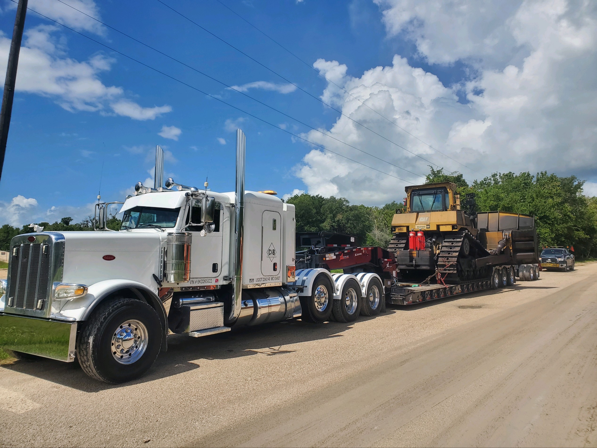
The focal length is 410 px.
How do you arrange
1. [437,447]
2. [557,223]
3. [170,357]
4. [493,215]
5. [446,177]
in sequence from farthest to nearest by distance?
[446,177] > [557,223] > [493,215] > [170,357] > [437,447]

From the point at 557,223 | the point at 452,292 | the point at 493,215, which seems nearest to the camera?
the point at 452,292

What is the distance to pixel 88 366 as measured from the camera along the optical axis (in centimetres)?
513

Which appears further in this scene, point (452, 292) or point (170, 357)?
point (452, 292)

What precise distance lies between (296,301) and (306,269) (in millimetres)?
1096

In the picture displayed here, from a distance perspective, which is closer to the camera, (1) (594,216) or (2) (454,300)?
(2) (454,300)

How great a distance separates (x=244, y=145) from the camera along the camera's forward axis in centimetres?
741

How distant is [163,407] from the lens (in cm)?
461

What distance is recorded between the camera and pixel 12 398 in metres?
4.87

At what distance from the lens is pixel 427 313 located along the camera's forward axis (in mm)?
11586

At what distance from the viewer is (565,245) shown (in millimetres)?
44812

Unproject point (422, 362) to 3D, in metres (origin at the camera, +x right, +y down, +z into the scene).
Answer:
(1.93, 2.15, 6.32)

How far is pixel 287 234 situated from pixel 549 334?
5.77 metres

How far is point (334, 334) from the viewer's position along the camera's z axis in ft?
28.6

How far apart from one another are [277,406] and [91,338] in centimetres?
252

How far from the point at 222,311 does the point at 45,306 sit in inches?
108

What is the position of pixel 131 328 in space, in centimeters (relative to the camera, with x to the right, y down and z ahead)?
(-231, 145, 564)

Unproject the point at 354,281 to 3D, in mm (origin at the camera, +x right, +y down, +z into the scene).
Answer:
(1470, 1491, 10586)

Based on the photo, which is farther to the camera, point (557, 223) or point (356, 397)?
point (557, 223)

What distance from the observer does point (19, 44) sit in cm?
783

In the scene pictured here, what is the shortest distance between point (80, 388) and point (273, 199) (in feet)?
16.2

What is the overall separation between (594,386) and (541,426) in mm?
1819

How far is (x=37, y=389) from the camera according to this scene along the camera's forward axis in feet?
17.0
